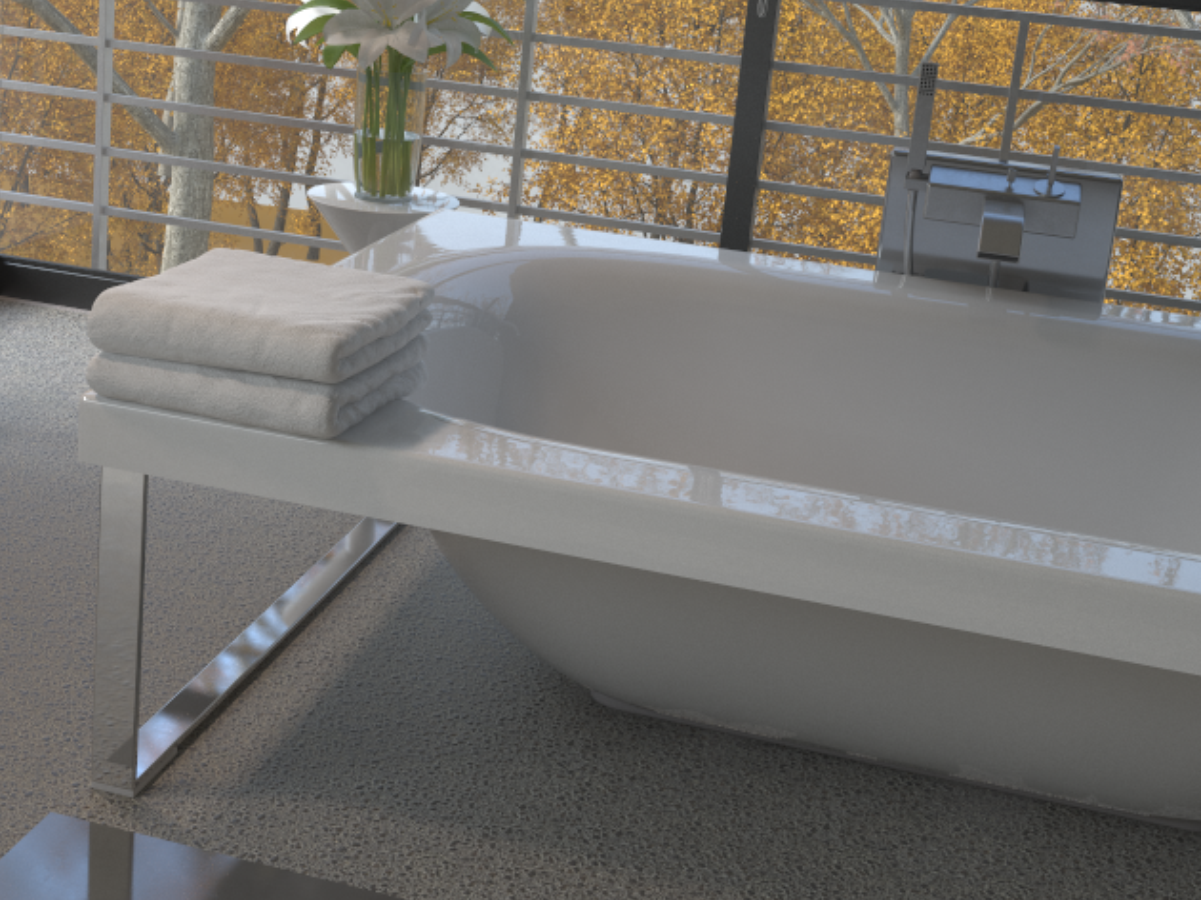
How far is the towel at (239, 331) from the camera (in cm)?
203.7
